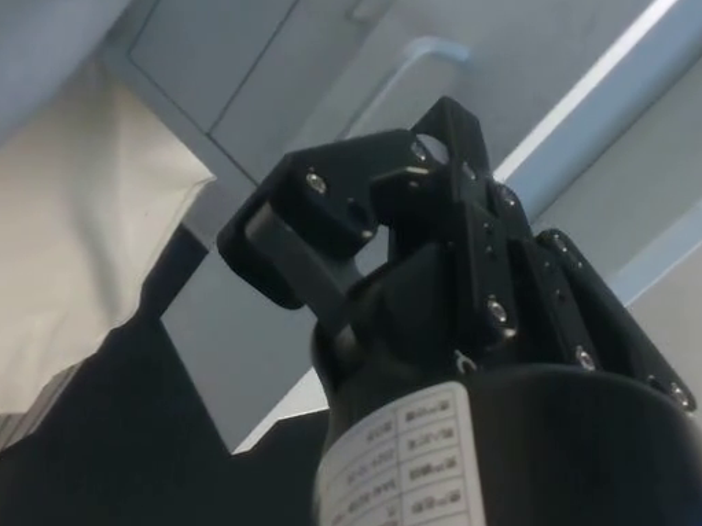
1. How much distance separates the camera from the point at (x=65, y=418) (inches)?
Around 45.6in.
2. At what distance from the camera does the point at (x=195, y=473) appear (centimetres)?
I'd estimate 120.8cm.
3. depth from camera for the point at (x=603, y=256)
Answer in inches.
It's roughly 17.3in from the lens.
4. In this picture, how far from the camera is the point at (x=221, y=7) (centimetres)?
49.9cm or so.
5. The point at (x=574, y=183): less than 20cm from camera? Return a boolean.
False
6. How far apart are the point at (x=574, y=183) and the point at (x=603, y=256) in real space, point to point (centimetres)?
Around 4.1cm.
